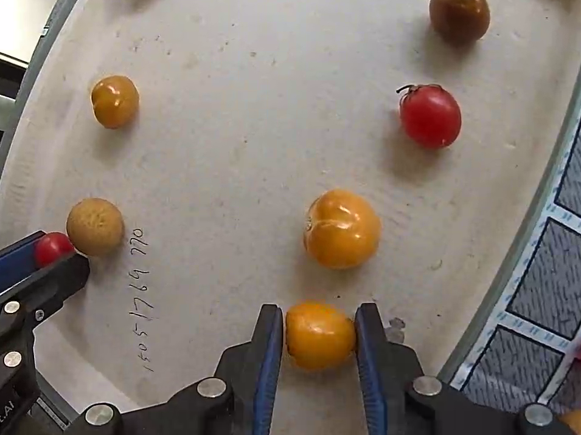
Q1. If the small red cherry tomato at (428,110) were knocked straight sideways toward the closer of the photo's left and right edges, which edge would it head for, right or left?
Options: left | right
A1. right

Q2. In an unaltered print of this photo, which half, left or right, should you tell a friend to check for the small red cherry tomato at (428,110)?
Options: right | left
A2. right

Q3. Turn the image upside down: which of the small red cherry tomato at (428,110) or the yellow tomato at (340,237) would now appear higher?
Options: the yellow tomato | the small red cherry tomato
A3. the yellow tomato

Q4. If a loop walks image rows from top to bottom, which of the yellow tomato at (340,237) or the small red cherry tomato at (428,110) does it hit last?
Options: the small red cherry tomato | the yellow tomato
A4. the yellow tomato

